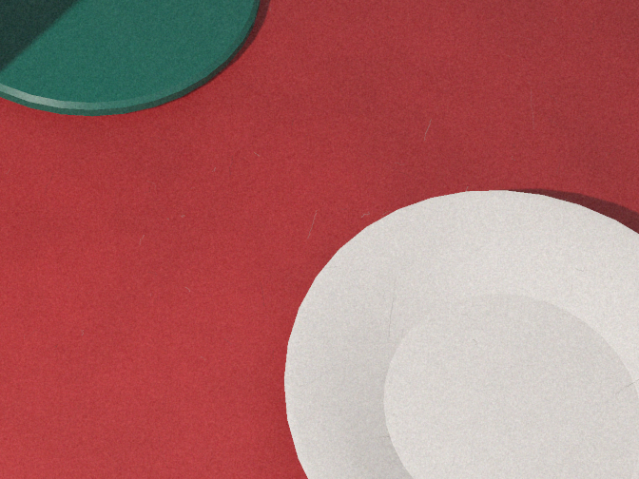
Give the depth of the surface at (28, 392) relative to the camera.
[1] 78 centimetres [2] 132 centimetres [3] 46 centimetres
[3] 46 centimetres
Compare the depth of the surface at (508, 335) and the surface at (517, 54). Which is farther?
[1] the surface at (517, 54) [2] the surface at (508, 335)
[1] the surface at (517, 54)
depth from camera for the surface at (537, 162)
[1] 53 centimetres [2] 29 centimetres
[1] 53 centimetres
